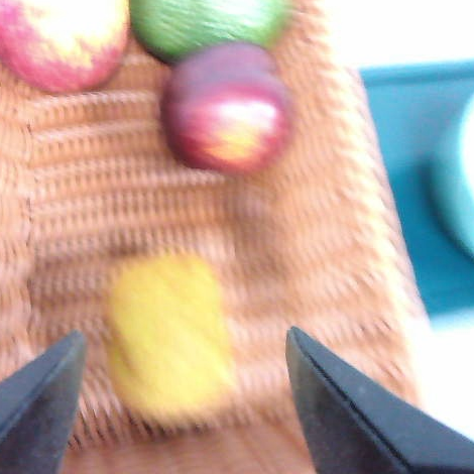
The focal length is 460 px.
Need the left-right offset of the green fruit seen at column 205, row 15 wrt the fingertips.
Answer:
0.8 cm to the right.
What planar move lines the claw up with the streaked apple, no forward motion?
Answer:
6.0 cm to the left / 8.1 cm up.
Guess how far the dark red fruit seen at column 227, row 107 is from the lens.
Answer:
20.3 cm.
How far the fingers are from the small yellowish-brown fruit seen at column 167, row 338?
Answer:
5.7 cm.
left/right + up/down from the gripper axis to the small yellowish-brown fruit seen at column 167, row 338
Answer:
0.9 cm to the left / 3.0 cm down.
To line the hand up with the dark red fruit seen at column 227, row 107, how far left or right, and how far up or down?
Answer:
1.7 cm to the right / 5.2 cm up.
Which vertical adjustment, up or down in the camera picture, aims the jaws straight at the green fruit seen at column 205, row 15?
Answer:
Up.
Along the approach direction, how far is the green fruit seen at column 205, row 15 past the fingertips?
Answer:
14.0 cm.
